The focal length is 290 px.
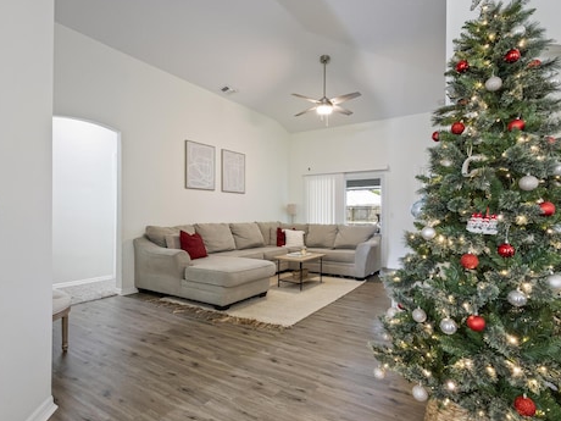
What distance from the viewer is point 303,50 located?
15.0 feet

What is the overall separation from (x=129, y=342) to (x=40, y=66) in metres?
2.11

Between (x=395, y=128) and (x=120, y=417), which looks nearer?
(x=120, y=417)

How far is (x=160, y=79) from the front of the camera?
463cm

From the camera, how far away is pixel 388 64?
180 inches

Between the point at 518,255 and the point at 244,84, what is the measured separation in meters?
5.11

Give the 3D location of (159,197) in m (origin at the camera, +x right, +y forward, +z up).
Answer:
(-1.83, 4.60, 0.20)

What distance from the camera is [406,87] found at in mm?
5044

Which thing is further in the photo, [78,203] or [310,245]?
[310,245]

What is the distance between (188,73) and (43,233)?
3909 millimetres

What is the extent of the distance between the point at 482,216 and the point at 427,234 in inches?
8.8

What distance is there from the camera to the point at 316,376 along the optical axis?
1.98 meters

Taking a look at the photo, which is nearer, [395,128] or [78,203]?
[78,203]

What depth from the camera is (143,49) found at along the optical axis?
418cm

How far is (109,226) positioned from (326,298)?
3.99 m

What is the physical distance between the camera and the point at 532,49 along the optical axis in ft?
4.02

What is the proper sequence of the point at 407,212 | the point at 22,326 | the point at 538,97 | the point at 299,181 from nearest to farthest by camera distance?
the point at 538,97
the point at 22,326
the point at 407,212
the point at 299,181

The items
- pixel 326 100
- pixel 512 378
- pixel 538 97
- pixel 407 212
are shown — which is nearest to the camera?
pixel 512 378

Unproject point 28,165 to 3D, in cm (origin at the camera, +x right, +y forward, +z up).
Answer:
(-125, 155, 22)

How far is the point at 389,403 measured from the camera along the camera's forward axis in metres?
1.68

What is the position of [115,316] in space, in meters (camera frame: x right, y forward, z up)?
(-1.76, 3.24, -1.14)

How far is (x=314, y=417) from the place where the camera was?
1567mm

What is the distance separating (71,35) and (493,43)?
435 centimetres
